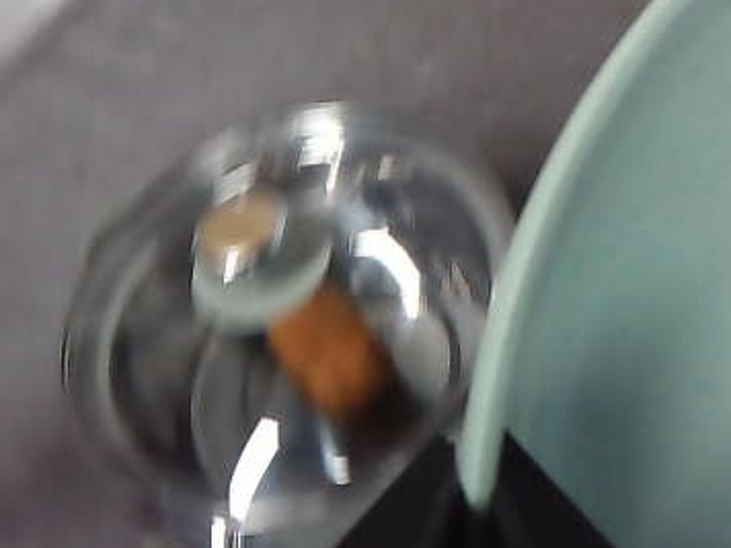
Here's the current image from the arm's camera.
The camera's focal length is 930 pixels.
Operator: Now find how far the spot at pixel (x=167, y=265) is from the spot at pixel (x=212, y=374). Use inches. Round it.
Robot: 3 inches
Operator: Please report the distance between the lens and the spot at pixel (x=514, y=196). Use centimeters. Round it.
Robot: 63 centimeters
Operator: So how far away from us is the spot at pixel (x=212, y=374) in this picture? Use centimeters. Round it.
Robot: 57 centimeters
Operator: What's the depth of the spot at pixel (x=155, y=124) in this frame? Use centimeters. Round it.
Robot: 80 centimeters
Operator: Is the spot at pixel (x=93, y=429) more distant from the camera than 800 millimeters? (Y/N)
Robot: N
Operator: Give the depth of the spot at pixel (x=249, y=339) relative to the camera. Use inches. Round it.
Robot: 23 inches
